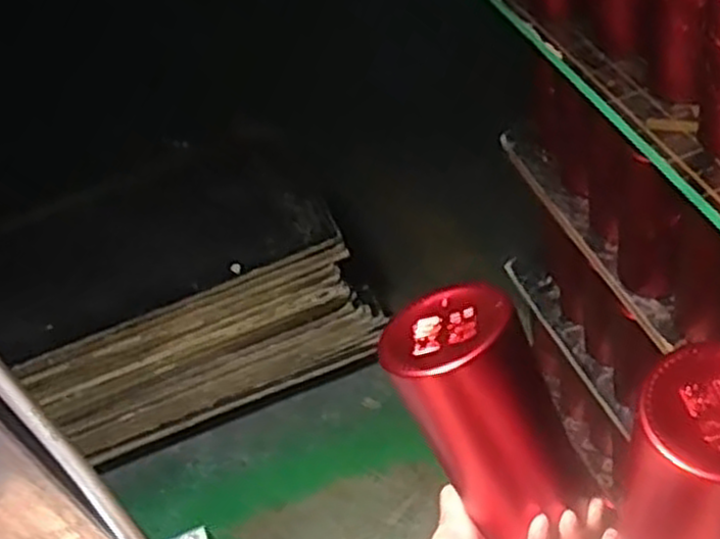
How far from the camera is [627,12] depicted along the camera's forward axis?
75.7 centimetres

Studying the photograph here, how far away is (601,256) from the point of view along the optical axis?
0.92 meters

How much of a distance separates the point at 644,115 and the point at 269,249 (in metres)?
1.10

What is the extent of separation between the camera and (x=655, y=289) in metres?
0.83

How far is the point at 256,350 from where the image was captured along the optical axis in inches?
68.84

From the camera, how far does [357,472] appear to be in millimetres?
1815

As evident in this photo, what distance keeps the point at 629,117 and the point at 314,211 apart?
3.581 feet

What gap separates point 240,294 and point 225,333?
0.09 meters

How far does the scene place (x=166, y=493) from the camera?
181.9 cm

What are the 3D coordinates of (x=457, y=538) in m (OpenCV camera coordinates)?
(0.063, 0.176, 0.501)

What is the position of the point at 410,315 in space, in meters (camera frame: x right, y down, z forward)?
(0.031, 0.028, 0.480)

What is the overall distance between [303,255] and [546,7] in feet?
2.92

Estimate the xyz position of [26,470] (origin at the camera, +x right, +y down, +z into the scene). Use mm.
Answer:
(-129, 81, 330)

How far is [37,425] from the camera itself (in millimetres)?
322

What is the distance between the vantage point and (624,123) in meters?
0.71

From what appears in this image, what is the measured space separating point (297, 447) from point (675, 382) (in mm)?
1581

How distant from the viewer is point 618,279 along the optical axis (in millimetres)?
887

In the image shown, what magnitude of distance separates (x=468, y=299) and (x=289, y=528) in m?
1.32
